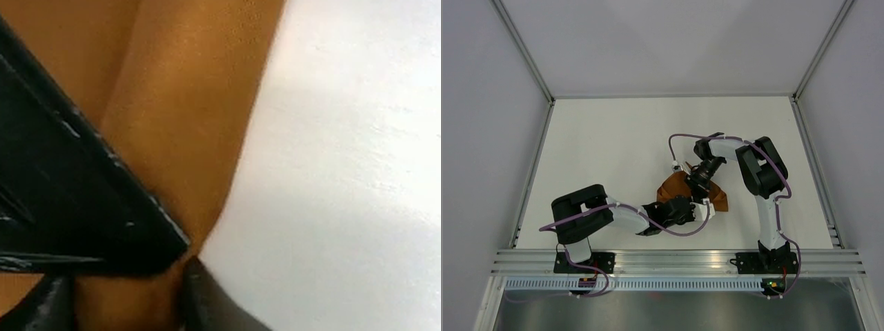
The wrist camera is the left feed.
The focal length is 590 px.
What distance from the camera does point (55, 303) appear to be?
111 mm

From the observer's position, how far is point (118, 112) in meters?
0.153

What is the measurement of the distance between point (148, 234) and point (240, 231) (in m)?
0.025

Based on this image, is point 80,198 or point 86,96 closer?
point 80,198

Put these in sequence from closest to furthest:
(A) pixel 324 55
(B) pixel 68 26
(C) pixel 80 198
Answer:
(C) pixel 80 198 → (A) pixel 324 55 → (B) pixel 68 26

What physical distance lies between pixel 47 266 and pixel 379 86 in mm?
86

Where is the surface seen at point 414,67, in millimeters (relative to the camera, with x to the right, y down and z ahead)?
(43, -22, 143)

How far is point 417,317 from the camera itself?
0.138 meters

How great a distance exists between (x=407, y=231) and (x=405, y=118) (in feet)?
0.084

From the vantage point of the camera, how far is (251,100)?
0.501 feet

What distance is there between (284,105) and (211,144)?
0.066 feet

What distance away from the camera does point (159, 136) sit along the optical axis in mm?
150

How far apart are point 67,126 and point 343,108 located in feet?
0.219

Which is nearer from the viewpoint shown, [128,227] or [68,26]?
[128,227]

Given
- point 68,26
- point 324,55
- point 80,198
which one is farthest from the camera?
point 68,26

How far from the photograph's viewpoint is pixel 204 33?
150 millimetres

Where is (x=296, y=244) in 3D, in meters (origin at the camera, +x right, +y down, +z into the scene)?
(0.018, 0.019, 0.147)

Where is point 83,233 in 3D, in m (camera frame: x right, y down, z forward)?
(-0.031, 0.015, 0.130)

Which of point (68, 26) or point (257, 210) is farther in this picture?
point (68, 26)

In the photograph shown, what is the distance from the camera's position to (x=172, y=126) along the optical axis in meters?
0.150

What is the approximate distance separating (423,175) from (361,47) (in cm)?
3.3

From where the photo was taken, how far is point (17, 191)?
0.383ft

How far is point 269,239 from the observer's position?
0.488 ft
